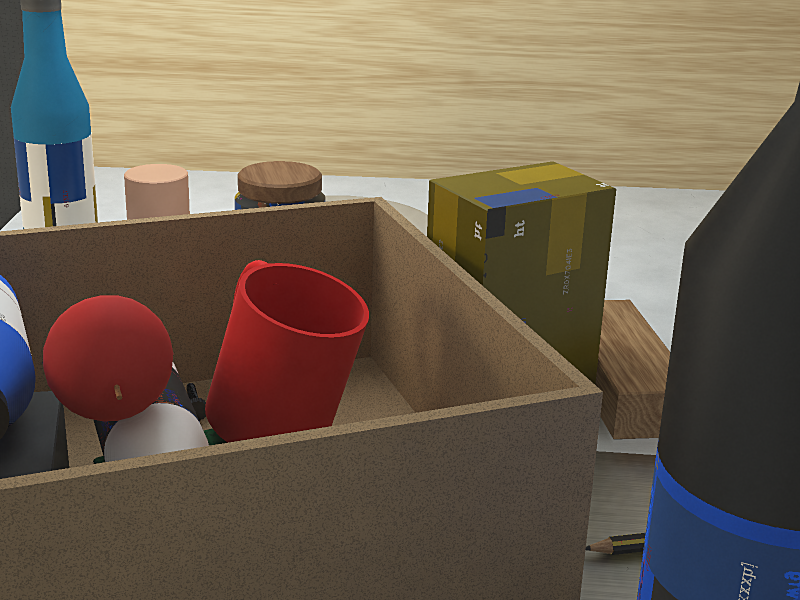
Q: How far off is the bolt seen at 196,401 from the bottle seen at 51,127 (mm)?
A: roughly 296 mm
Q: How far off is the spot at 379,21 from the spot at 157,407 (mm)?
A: roughly 684 mm
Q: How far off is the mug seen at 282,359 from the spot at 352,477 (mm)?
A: roughly 125 mm
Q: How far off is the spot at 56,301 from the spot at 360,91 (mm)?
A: roughly 548 mm
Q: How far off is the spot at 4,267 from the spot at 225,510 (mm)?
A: roughly 300 mm
